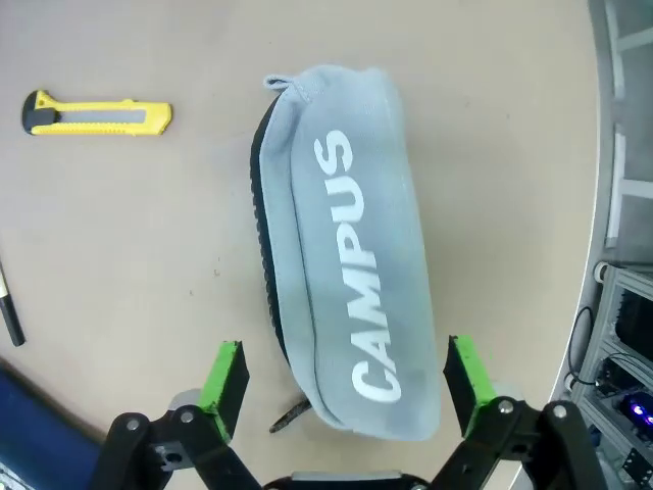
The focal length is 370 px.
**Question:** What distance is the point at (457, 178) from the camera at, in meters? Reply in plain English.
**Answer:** Its depth is about 0.244 m.

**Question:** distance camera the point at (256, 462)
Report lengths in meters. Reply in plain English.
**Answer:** 0.292 m from the camera.

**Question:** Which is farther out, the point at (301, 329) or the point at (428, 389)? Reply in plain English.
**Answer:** The point at (301, 329) sits farther back.

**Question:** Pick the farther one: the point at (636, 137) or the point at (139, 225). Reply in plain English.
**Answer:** The point at (636, 137) is further away.

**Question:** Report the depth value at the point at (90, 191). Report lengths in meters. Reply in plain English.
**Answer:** It's roughly 0.237 m from the lens.

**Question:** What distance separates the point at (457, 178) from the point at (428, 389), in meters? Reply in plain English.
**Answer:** Around 0.144 m, point to point.

